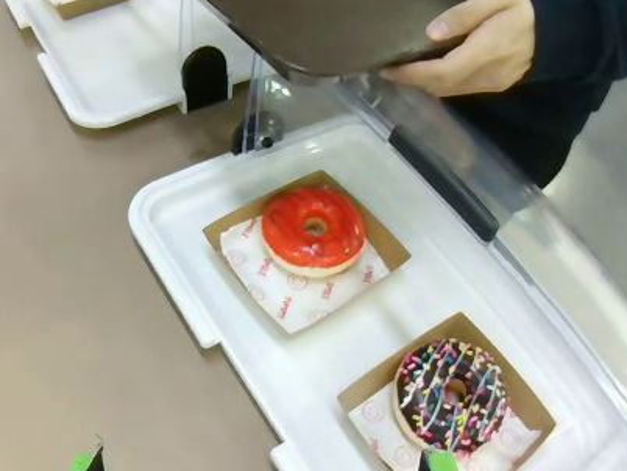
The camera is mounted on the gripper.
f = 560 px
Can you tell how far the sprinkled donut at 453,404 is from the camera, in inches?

The camera is 16.3 in from the sprinkled donut at 453,404.

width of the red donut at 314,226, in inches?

Looks like 3.6 in.

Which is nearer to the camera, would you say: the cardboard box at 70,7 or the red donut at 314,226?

The red donut, by the look of it.

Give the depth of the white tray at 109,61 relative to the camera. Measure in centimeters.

66.2 cm, roughly.

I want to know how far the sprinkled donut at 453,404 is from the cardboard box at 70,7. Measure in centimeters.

It's about 71.3 cm.

